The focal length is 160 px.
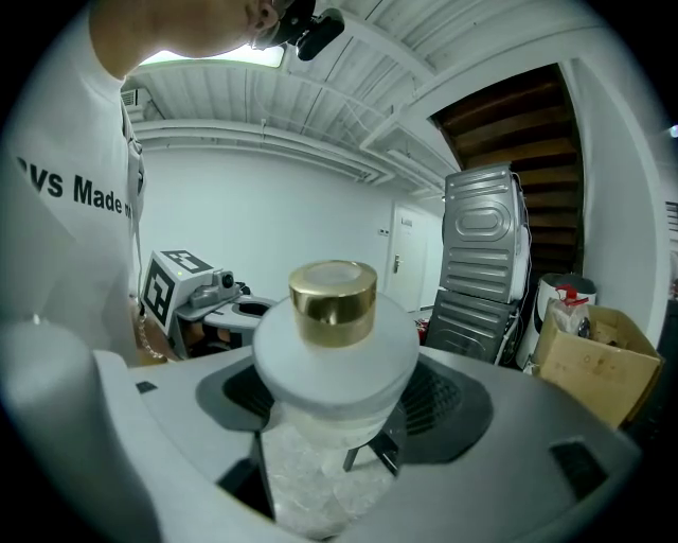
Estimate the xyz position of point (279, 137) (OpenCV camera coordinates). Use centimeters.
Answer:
(-66.1, -142.8, 140.1)

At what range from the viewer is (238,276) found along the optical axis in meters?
1.730

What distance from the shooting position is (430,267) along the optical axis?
3197 millimetres

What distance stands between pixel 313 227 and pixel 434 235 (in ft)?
8.735

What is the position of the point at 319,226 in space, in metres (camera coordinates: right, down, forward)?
(-0.273, -0.561, 2.095)

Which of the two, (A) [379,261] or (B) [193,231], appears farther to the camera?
(A) [379,261]

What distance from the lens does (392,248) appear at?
8.866 ft

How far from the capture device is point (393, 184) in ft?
8.341

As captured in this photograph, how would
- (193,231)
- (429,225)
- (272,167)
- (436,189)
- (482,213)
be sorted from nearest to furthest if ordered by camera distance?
(482,213)
(193,231)
(272,167)
(436,189)
(429,225)

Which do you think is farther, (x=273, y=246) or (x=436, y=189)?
(x=436, y=189)

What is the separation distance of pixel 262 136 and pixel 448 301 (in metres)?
2.325

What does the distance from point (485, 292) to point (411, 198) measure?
2.574 meters

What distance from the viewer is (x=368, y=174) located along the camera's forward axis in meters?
2.177

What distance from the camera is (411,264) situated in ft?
9.708

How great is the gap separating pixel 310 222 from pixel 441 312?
1.762m

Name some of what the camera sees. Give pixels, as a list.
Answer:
- clear textured bottle (333, 371)

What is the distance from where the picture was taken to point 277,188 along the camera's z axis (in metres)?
1.787

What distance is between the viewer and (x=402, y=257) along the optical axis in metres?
2.826
